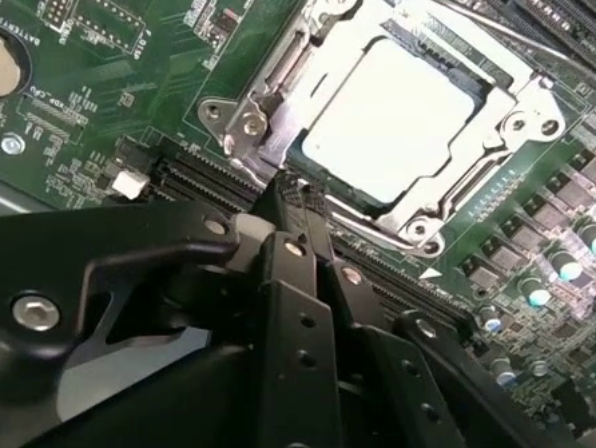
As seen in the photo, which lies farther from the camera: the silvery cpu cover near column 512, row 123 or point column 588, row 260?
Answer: point column 588, row 260
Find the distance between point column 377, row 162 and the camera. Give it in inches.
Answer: ~6.9in
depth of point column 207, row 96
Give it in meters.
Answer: ~0.169m
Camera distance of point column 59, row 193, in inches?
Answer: ~7.2in
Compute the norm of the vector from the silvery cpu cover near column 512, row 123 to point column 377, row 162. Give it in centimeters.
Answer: ~4.3cm
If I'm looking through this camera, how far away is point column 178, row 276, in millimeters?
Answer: ~103mm
